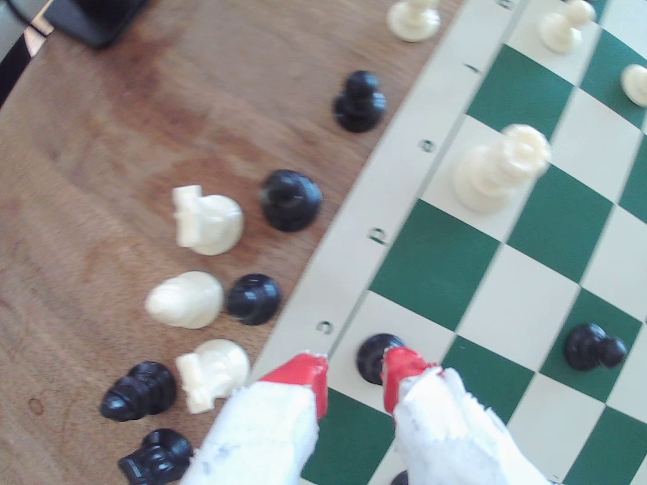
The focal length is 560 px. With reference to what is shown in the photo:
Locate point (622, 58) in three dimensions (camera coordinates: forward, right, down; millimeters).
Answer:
(196, 129, -82)

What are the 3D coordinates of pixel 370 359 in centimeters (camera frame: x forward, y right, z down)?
(18.9, 1.6, 4.1)

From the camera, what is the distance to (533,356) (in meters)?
0.19

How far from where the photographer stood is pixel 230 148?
0.20m

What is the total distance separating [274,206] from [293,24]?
0.08 m

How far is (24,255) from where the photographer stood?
0.20 metres

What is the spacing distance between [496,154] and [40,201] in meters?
0.18

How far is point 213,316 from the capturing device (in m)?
0.19

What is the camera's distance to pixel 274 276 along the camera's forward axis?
0.20m

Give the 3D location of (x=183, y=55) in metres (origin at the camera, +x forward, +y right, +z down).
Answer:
(0.206, -0.057, -0.076)

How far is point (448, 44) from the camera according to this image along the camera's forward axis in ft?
0.66

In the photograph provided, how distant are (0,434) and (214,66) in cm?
19.1

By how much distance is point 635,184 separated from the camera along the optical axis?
0.19m

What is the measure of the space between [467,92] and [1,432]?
25.0 centimetres

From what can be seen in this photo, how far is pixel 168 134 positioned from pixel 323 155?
0.200 ft

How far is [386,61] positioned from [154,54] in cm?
9.4

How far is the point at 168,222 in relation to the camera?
0.20 metres

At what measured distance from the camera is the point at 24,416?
0.653 ft
